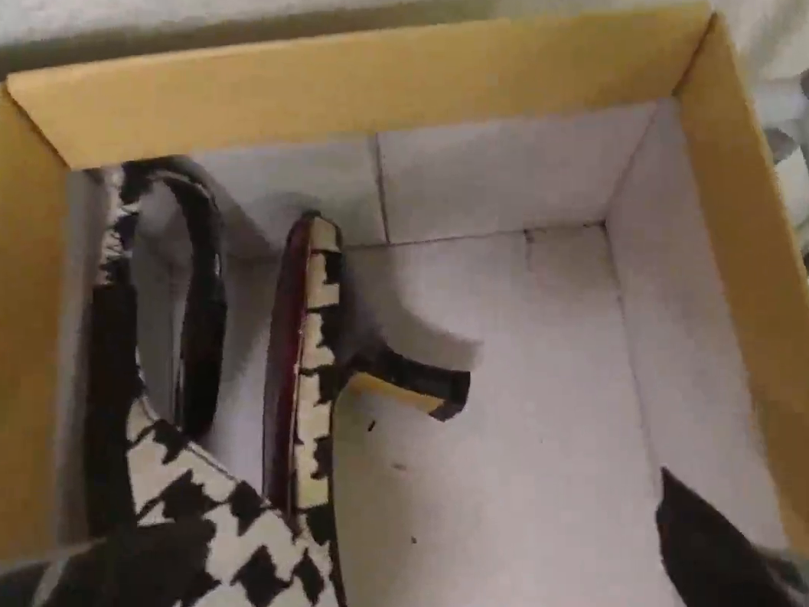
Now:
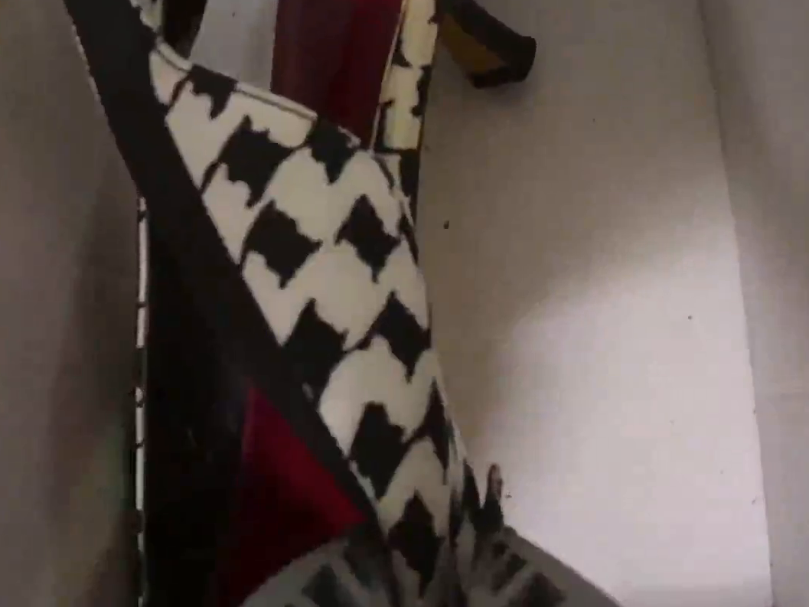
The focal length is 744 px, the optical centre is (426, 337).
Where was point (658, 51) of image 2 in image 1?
[587, 388]
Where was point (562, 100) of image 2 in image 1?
[511, 431]
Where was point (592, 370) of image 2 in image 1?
out of view
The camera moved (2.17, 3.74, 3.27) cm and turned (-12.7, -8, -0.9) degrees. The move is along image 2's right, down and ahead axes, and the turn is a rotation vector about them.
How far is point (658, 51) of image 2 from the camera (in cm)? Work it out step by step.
In image 1: (587, 388)
Lens distortion: small
Without the rotation = (587, 388) rotated by (12.7, 8, 0.9) degrees = (703, 224)
Shift in y = 224 − 51 = 173 px
Pixels from centre = 224 − 337 = -113 px
Depth = (focal length × move down − pixels from centre × move ahead) / shift = (744 × 3.74 − (-113) × 3.27) / 173 = (2782.56 − (-369.51)) / 173 = 3152.07 / 173 = 18.2 cm
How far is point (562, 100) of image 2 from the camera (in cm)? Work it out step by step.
In image 1: (511, 431)
Lens distortion: small
Without the rotation = (511, 431) rotated by (12.7, 8, 0.9) degrees = (618, 268)
Shift in y = 268 − 100 = 168 px
Pixels from centre = 268 − 337 = -69 px
Depth = (focal length × move down − pixels from centre × move ahead) / shift = (744 × 3.74 − (-69) × 3.27) / 168 = (2782.56 − (-225.63)) / 168 = 3008.19 / 168 = 17.9 cm
